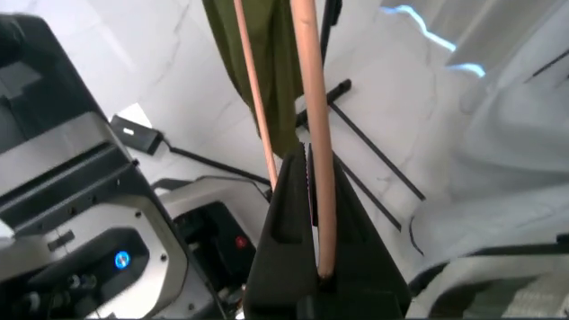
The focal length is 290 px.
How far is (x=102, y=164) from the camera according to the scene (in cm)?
36.5

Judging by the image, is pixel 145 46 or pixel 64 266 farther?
pixel 145 46

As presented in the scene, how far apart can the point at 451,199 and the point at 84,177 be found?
0.682 meters

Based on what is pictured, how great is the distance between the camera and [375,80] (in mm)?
1260

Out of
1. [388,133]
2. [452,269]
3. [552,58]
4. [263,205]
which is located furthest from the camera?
[388,133]

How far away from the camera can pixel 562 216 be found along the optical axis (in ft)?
1.255

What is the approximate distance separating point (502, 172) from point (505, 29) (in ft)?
2.890

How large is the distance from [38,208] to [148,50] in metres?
1.175

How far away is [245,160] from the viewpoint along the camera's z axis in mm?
1148

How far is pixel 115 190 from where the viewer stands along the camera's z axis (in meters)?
0.366

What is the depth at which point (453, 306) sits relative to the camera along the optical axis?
864mm

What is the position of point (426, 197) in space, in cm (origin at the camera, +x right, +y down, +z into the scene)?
(52.9, 13.8, 108.8)

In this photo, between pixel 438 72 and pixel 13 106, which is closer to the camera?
pixel 13 106

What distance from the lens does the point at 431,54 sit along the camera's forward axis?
1.307m

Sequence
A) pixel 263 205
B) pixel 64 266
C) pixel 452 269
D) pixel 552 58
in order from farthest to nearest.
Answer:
pixel 452 269 → pixel 263 205 → pixel 552 58 → pixel 64 266

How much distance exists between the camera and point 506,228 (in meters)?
0.477

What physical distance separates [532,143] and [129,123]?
1253 millimetres

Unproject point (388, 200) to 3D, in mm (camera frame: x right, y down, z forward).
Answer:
(387, 148, 1087)

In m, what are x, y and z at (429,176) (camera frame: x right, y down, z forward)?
(0.553, 0.063, 1.116)

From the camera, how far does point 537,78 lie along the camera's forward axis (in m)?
0.432

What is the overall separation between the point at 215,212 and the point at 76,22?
123.2 centimetres

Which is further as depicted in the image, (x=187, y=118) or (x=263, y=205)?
(x=187, y=118)

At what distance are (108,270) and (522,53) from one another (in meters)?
0.684
